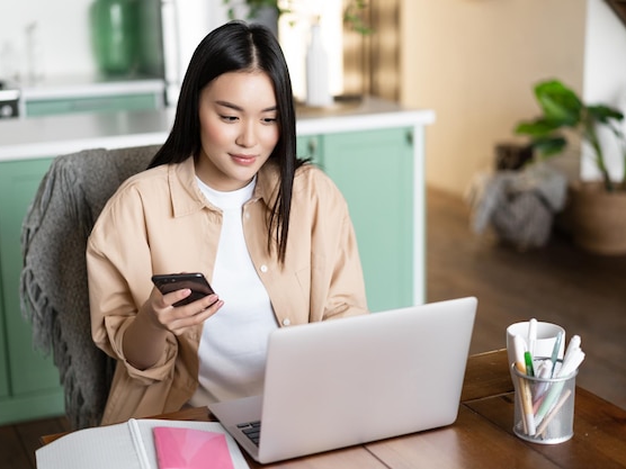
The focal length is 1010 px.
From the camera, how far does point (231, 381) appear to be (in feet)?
6.18

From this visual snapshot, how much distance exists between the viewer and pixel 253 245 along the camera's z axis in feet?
6.08

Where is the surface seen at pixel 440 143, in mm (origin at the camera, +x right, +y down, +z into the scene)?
(824, -588, 6495)

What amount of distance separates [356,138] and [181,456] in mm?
2147

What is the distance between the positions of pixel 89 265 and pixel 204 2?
3601 mm

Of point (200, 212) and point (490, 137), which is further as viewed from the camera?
point (490, 137)

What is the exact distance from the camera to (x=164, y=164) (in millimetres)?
1857

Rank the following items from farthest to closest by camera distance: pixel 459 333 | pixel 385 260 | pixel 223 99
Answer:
pixel 385 260
pixel 223 99
pixel 459 333

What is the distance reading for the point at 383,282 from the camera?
3497 mm

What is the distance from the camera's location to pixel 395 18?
268 inches

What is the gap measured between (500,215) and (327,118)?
1897 mm

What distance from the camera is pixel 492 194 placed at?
4972 millimetres

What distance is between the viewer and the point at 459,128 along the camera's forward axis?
623 cm

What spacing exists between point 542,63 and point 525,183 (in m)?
0.78

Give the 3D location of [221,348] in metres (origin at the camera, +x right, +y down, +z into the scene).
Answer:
(-0.17, 0.21, 1.86)

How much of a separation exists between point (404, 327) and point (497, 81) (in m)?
4.63

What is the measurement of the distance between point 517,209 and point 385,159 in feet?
5.54

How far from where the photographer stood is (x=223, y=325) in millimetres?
1844

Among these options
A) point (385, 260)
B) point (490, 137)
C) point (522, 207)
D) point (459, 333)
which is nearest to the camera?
point (459, 333)

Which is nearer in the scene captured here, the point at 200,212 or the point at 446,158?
the point at 200,212

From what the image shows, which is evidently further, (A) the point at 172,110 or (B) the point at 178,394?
(A) the point at 172,110

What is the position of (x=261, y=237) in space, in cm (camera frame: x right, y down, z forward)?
(-9, 1, 186)

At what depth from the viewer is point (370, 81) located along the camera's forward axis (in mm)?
7221
